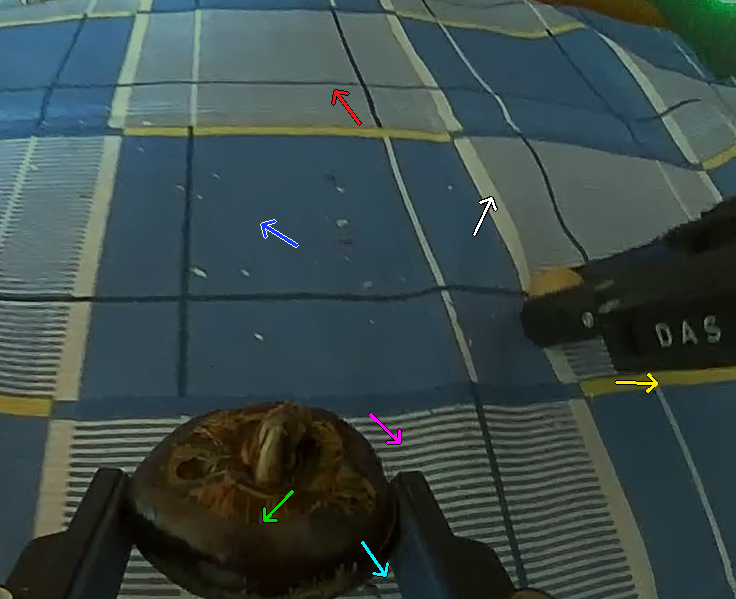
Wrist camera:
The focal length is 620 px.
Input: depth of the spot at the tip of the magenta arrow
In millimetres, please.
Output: 186
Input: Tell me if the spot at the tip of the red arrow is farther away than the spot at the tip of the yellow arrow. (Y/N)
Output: Y
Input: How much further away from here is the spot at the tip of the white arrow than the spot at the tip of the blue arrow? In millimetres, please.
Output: 38
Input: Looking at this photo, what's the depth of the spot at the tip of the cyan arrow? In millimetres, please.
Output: 152
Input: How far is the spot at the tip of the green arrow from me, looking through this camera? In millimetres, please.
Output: 93
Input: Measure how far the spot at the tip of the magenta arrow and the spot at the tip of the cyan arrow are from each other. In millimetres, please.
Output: 44
